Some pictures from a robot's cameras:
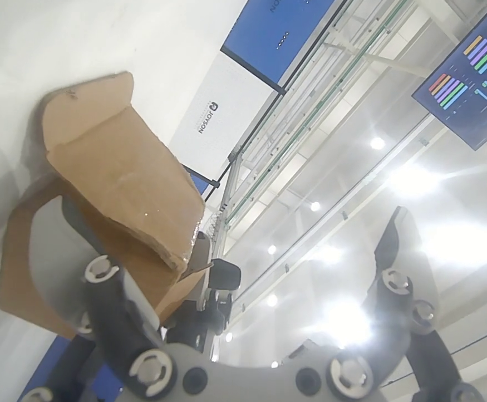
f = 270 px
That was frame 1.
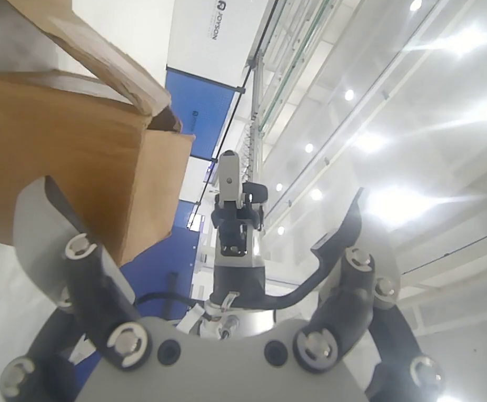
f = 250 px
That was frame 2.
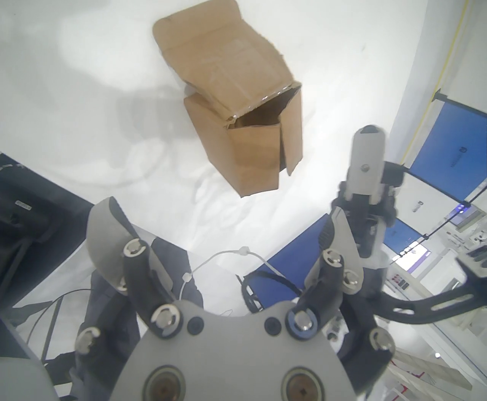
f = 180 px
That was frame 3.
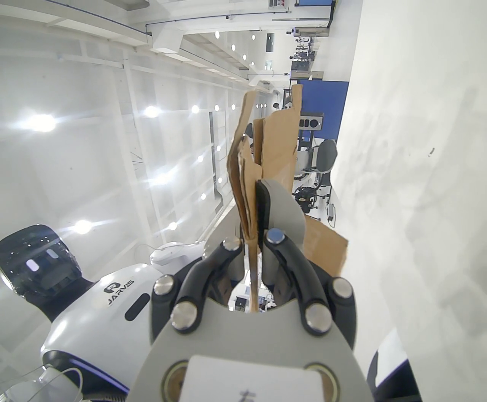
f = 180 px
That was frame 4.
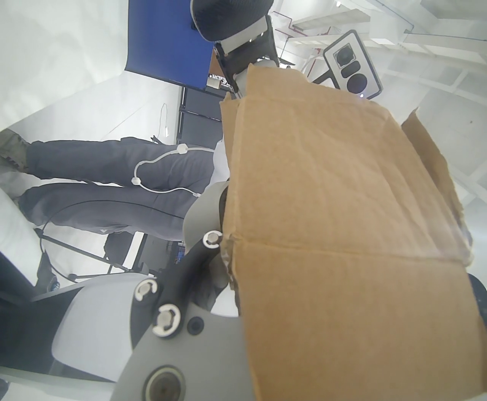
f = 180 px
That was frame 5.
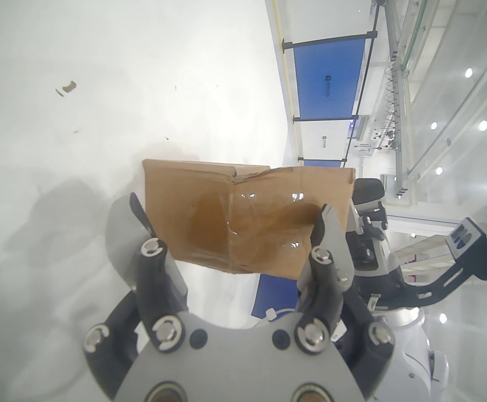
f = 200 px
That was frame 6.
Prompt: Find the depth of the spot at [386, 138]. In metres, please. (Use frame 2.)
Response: ~4.86 meters.

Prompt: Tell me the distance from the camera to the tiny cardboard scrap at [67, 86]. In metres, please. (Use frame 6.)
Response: ~0.10 meters.

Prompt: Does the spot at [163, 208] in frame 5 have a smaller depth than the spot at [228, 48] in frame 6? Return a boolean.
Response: False

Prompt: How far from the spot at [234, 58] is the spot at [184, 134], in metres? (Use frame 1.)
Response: ~1.09 meters.

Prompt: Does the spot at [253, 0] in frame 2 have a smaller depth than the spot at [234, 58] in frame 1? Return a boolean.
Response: True

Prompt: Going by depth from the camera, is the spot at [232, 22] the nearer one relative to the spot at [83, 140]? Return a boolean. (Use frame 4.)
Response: False

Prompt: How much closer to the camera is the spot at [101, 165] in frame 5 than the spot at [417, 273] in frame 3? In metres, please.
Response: 4.43 meters.

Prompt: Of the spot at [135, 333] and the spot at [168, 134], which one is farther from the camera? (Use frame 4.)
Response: The spot at [168, 134].

